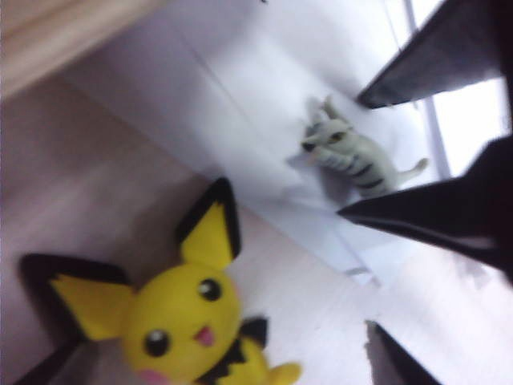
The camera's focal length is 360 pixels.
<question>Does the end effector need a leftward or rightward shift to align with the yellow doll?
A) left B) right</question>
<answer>A</answer>
